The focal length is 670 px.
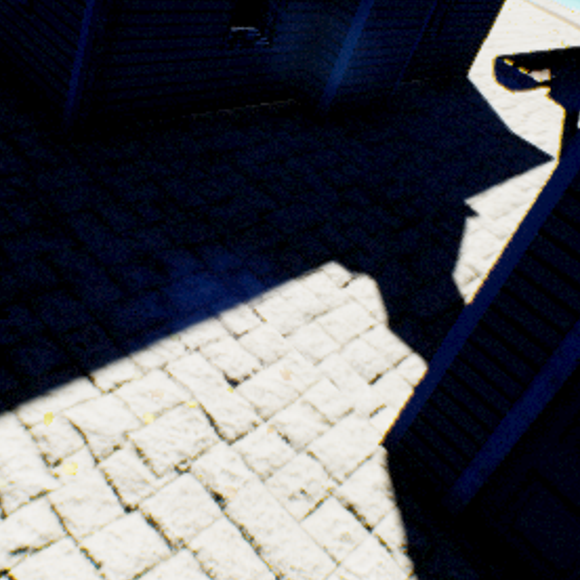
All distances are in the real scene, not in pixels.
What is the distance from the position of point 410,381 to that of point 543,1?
25655 mm

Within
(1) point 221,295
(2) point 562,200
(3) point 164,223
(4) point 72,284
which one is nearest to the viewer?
(2) point 562,200

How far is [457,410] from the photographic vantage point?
5241 millimetres

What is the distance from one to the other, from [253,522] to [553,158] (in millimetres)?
9915

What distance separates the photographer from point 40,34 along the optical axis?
24.0 ft

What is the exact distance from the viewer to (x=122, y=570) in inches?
174

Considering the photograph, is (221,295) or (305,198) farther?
(305,198)

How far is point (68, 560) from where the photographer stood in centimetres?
433

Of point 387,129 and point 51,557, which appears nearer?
point 51,557

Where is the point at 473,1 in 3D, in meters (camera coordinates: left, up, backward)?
(-3.70, 5.81, -12.70)

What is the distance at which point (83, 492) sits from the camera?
4.65 meters

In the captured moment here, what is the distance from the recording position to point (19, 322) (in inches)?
213

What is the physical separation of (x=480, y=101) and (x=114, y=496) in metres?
11.4

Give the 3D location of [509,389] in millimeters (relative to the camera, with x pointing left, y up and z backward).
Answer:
(-1520, -644, -4893)

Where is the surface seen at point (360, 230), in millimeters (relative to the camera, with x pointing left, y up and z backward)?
(-851, 775, -8176)

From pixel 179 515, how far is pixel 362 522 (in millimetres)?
1347

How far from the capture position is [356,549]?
5075 mm

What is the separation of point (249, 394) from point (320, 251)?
7.65 feet

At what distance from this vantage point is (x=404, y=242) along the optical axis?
27.3ft

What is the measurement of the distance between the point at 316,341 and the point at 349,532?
71.0 inches

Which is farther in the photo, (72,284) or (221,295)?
(221,295)

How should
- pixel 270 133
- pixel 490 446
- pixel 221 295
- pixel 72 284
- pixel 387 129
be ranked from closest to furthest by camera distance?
pixel 490 446
pixel 72 284
pixel 221 295
pixel 270 133
pixel 387 129

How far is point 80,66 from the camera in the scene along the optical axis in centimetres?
698
